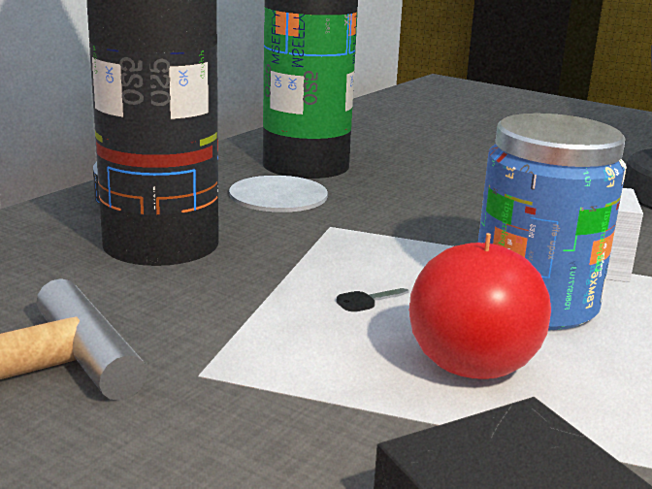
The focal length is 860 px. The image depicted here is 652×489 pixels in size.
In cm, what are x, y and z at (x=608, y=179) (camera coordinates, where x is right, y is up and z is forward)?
(17.5, 4.0, 52.8)

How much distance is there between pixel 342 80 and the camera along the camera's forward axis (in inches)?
32.14

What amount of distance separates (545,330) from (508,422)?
0.308 feet

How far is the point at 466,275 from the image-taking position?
1.556 feet

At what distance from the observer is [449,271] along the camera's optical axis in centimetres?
48.0

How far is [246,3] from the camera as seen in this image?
1.036 meters

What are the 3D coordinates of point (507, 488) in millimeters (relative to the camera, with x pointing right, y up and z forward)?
(77, -104, 363)

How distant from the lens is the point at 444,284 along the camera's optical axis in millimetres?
477

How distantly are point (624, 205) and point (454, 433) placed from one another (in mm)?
309

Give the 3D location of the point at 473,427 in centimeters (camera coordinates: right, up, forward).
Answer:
(7.0, -8.6, 40.4)

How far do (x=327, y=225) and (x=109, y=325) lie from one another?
26.5 cm

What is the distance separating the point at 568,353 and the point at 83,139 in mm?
550

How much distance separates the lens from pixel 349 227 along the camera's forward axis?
0.725 m

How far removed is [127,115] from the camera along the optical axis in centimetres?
59.7

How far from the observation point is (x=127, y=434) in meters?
0.447

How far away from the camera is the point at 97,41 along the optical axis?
59.0cm

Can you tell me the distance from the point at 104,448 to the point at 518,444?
203 mm
